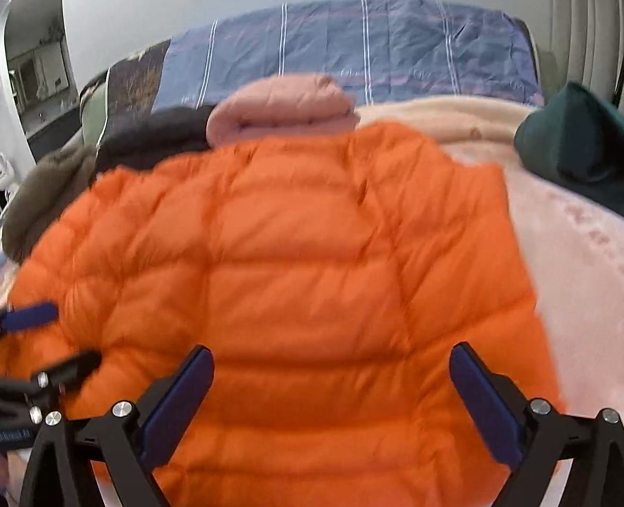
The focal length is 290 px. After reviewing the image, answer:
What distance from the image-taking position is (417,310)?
0.405 ft

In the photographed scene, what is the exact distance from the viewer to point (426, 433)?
0.313 ft

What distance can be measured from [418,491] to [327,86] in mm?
438

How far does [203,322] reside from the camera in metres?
0.130

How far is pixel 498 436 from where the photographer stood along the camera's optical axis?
0.194 feet

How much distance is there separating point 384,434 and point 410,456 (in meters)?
0.015

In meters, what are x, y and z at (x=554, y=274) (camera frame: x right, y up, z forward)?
(0.170, -0.012, 0.151)

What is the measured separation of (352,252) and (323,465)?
0.098 metres

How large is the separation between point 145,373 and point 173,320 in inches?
1.23

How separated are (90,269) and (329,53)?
0.990m

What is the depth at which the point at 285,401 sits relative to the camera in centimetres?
10.9

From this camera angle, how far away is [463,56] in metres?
0.737

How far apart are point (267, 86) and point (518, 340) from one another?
422 mm

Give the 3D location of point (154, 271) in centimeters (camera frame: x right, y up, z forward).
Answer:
(-8.8, -0.9, 14.5)

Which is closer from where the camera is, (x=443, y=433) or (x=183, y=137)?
(x=443, y=433)

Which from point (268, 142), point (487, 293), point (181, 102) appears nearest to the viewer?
point (487, 293)

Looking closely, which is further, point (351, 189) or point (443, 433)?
point (351, 189)

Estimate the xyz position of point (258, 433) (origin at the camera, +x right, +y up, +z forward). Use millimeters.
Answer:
(-25, -76, 105)

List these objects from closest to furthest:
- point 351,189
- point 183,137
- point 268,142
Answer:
point 351,189
point 268,142
point 183,137

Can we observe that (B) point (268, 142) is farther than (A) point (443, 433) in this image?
Yes

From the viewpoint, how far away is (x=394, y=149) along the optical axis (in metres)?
0.201

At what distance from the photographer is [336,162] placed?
0.197m

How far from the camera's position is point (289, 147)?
22.5 cm
